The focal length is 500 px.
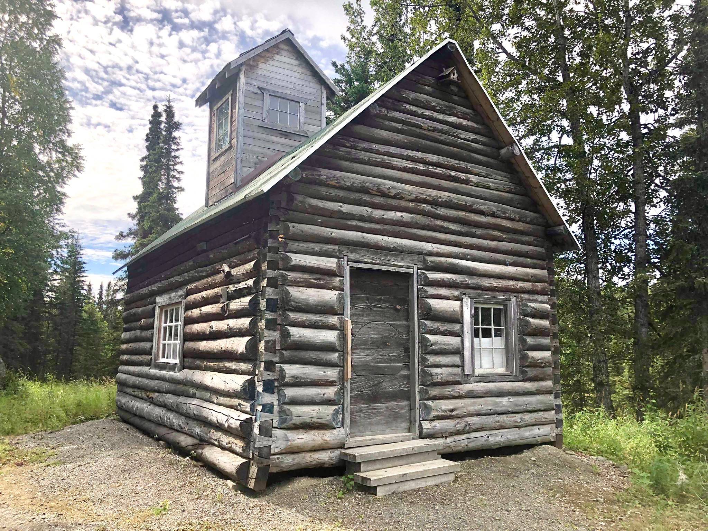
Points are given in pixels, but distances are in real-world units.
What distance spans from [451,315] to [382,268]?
4.99 ft

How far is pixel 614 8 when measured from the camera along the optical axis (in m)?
17.0

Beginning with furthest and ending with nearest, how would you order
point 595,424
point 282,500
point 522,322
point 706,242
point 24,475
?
point 706,242, point 595,424, point 522,322, point 24,475, point 282,500

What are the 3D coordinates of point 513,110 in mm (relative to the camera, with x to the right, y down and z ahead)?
(5849, -5709, 18281)

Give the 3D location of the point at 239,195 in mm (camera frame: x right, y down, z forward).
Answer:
(-1930, -1183, 8406)

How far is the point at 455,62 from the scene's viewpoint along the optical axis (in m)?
8.89

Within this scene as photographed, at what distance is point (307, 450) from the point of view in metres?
6.54

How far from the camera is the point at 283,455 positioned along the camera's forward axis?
6.36 m

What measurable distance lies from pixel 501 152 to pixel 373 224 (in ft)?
10.9

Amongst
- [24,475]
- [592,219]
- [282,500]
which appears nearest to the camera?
[282,500]

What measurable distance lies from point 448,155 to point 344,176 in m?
2.32

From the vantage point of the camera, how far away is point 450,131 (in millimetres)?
8938

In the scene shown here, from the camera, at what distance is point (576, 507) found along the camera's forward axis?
646 cm

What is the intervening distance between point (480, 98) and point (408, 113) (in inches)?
62.4

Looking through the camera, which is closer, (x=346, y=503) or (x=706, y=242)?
(x=346, y=503)

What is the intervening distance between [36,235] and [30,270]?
136 cm

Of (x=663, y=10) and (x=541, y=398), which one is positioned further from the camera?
(x=663, y=10)

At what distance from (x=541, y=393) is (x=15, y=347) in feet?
81.6

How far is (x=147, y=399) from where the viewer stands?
35.1 feet

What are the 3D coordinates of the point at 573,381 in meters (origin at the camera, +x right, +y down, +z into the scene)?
(7.96, 4.21, 18.08)

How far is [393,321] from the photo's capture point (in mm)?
7883

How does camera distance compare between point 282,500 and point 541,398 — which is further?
point 541,398

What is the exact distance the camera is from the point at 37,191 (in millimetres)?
20375
